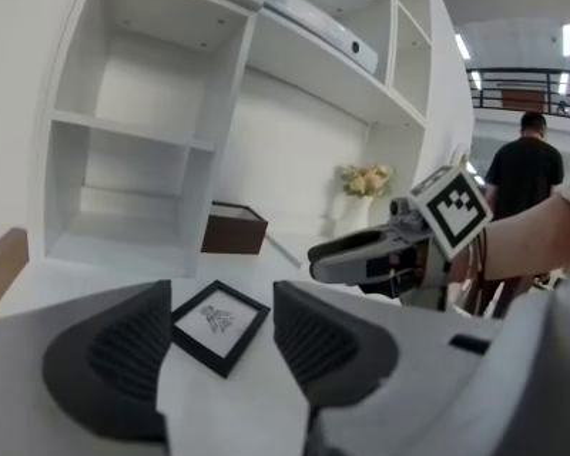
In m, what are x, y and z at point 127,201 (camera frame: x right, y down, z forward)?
(-0.392, -0.051, 0.446)

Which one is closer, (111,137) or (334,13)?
(111,137)

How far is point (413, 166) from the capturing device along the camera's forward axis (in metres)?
0.73

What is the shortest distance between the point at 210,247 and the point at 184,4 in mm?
504

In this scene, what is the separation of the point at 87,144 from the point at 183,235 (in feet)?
1.07

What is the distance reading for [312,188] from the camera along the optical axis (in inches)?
31.34

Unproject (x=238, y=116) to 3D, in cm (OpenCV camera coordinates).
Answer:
(-12.0, -31.0, 53.3)

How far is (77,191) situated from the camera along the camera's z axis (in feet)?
1.11

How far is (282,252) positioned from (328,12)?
824 mm

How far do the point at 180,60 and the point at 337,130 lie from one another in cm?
59.1

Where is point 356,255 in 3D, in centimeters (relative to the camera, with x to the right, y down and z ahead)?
(7.2, 2.9, 22.5)

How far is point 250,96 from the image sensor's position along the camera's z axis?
0.53 metres

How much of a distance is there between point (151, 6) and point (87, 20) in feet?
0.41

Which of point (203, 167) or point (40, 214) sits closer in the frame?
point (40, 214)

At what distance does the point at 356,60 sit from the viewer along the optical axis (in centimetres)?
39.7

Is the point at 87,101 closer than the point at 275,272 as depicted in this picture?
Yes

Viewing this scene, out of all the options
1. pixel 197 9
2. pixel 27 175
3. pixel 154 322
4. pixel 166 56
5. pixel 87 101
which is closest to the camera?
pixel 154 322

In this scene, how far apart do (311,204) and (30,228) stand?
0.80m

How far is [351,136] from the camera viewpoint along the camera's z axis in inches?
31.97

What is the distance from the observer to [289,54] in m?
0.39

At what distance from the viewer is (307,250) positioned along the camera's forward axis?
69.5cm

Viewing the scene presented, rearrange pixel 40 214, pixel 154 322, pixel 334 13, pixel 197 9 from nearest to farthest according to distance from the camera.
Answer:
pixel 154 322, pixel 40 214, pixel 197 9, pixel 334 13

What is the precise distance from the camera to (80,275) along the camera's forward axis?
25.1 cm
